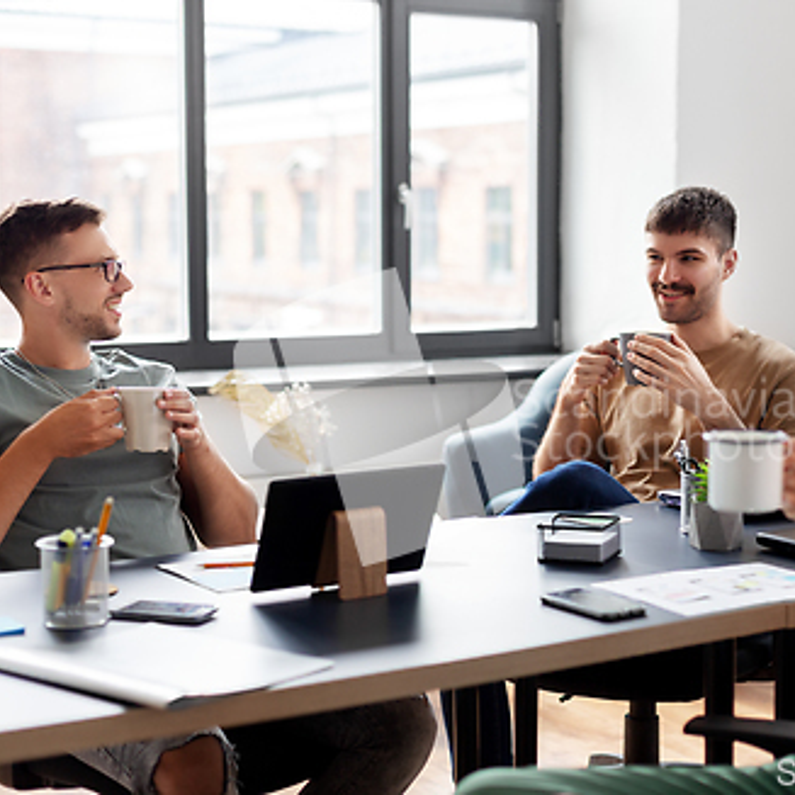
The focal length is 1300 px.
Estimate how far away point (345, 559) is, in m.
1.72
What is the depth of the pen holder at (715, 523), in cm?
200.2
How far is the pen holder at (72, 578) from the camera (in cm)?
156.2
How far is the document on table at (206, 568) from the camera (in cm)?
185.4
